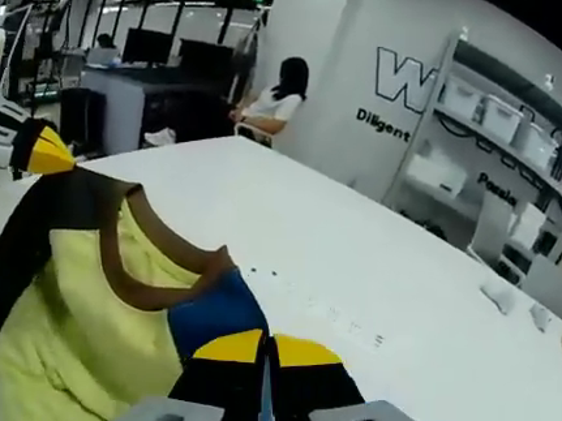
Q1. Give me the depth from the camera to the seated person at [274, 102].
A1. 1.88 m

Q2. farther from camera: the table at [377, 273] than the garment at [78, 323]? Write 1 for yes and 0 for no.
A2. 1

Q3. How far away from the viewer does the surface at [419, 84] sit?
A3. 2.04 m

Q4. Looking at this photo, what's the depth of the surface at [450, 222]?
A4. 2.11 m

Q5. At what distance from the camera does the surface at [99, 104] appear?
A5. 1.91 m

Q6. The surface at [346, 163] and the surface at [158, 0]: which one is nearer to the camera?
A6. the surface at [346, 163]

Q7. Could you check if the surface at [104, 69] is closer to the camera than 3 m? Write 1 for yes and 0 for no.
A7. 1

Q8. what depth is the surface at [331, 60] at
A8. 2.20 m

